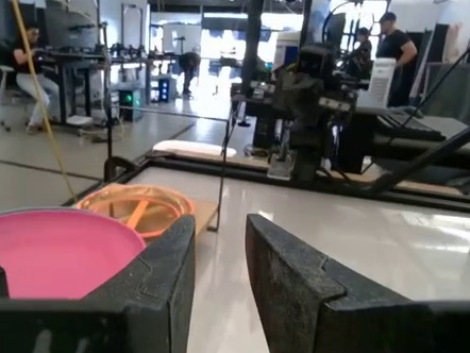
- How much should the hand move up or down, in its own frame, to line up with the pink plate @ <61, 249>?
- It's 0.145 m down.
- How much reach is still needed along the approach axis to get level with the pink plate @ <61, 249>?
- 0.218 m from the fingertips.
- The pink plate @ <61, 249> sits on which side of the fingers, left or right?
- The answer is left.
